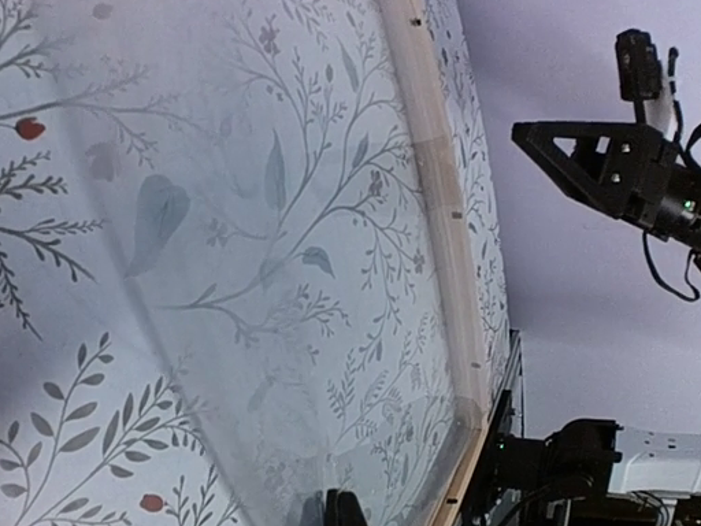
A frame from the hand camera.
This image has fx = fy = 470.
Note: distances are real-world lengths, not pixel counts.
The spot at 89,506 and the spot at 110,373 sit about 4.0cm from each other.
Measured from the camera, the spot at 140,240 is 12.7cm away.
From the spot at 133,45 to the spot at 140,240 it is 6.1cm.
